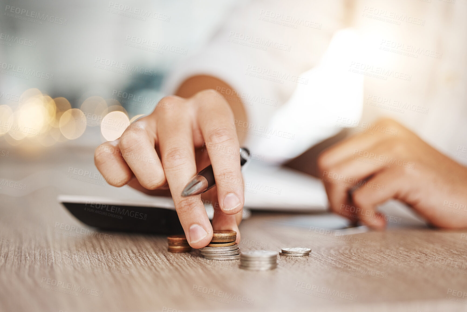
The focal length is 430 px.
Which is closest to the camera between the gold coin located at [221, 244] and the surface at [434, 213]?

The gold coin located at [221, 244] sits closer.

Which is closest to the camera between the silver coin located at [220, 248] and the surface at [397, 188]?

The silver coin located at [220, 248] sits closer.

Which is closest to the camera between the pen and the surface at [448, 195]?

The pen sits closer.

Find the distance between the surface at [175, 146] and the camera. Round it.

Around 0.31 meters.

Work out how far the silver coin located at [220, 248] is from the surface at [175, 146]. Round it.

Just about 0.08 meters.

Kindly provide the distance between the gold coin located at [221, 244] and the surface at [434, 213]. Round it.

Estimated: 0.24 meters.

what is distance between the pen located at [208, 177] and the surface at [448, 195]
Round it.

About 0.26 meters.

